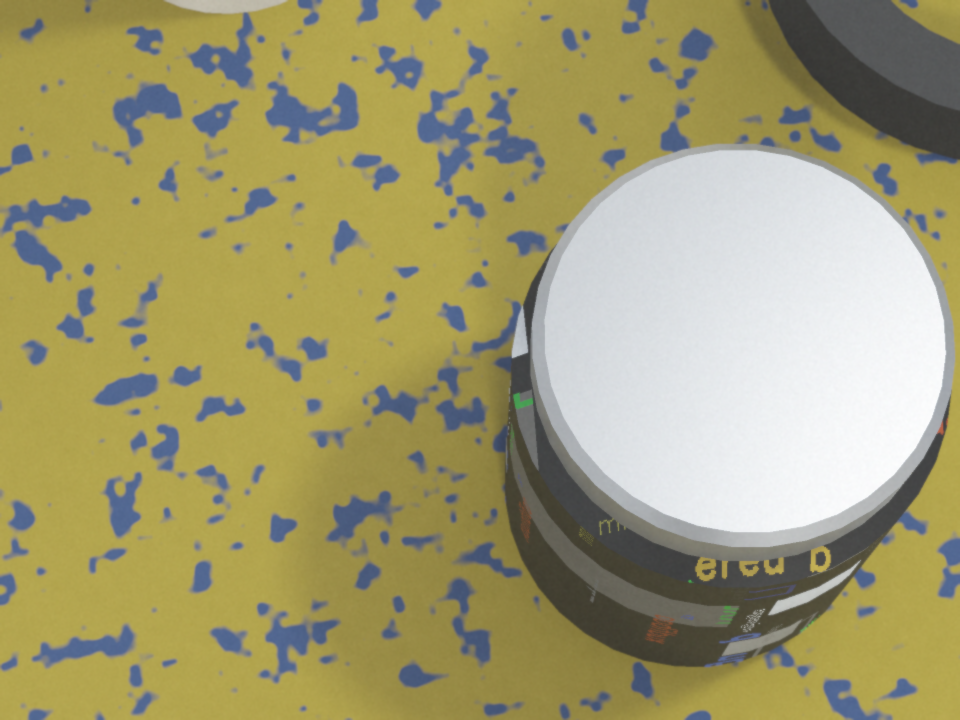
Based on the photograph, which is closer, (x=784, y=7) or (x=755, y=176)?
(x=755, y=176)

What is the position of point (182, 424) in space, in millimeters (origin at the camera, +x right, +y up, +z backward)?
(-62, -14, -484)

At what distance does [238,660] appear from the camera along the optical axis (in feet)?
1.541

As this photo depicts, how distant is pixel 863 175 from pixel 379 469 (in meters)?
0.123

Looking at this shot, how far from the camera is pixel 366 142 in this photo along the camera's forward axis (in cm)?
50.3

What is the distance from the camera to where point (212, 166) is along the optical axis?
501mm

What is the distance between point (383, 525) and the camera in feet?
1.569

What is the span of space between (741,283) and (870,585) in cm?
11.7

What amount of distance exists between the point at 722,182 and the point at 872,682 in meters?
0.132

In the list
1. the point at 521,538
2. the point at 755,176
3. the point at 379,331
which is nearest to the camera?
the point at 755,176

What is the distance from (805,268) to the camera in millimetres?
382

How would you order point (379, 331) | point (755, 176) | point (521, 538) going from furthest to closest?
1. point (379, 331)
2. point (521, 538)
3. point (755, 176)

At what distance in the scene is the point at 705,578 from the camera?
386 mm

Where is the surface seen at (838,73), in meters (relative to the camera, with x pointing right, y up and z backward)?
(0.077, 0.062, -0.496)

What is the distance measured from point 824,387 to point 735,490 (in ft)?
0.075

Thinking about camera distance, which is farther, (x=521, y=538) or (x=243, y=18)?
(x=243, y=18)

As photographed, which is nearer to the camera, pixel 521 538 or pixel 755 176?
pixel 755 176

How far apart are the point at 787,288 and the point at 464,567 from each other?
0.401ft

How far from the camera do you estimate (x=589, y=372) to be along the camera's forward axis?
37.6 centimetres

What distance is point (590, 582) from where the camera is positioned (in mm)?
421

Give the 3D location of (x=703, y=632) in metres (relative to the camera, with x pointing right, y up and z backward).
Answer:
(0.041, -0.050, -0.427)

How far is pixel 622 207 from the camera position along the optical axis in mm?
385
